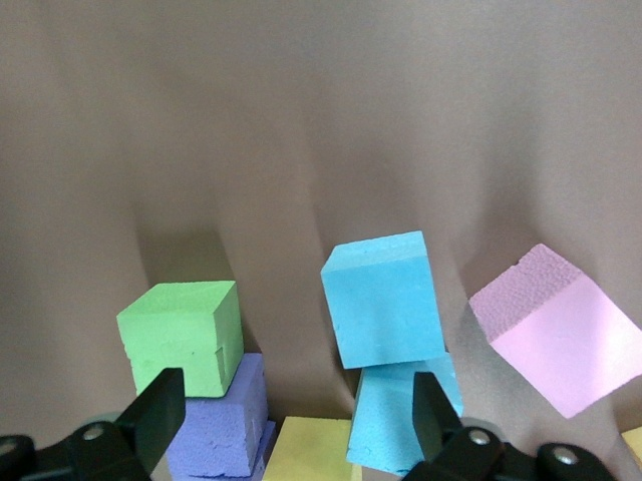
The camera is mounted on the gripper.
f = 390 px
How much distance lies between the surface at x=625, y=96 and the surface at x=621, y=175, point to point? Roughly is fine. Answer: 0.04 m.
Estimate how far from the lens the surface at x=564, y=447 is. Roughly is fine. Answer: 0.10 m.
What's the range from the camera to the surface at x=456, y=347? Roughly is fine. Answer: 0.27 m.
Seen from the camera, which is farther off, the surface at x=625, y=96 or the surface at x=96, y=316? Answer: The surface at x=96, y=316.
How far away from the viewer does the surface at x=537, y=19 sit? Roughly is fine. Answer: 0.22 m.
